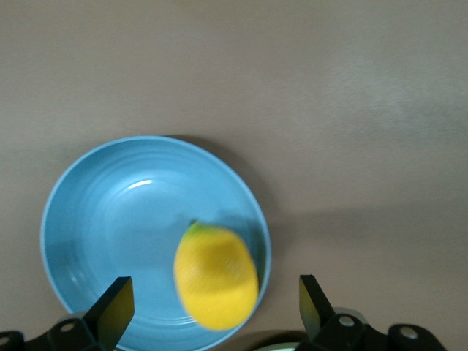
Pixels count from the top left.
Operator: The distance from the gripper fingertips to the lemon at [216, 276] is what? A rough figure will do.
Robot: 2 inches
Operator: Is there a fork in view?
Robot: No, there isn't.
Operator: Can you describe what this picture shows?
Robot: A yellow lemon sits in a round blue dish on a plain greyish surface, with the dark gripper fingers showing at the bottom.
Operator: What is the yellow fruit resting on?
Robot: The blue dish
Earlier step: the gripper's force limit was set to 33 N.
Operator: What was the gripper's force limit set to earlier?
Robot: The gripper's force limit was set to 33 N.
